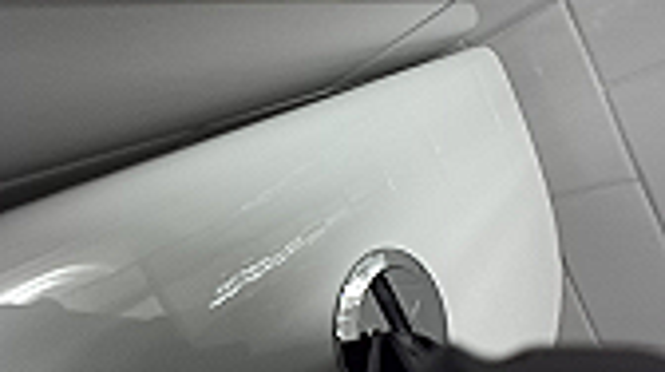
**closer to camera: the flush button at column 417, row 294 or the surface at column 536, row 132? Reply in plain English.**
The flush button at column 417, row 294, I think.

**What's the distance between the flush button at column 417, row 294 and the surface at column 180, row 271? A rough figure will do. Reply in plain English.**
About 98 mm, straight-line.

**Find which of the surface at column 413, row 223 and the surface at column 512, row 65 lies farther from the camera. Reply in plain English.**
My answer is the surface at column 512, row 65.

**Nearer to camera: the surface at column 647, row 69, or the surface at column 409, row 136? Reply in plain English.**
The surface at column 409, row 136 is nearer the lens.

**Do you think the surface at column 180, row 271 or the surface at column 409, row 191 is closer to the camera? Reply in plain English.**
The surface at column 180, row 271 is in front.

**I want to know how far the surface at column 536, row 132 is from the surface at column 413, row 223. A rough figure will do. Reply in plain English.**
Somewhere around 245 mm.

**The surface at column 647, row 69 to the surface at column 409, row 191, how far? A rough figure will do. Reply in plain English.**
About 250 mm apart.

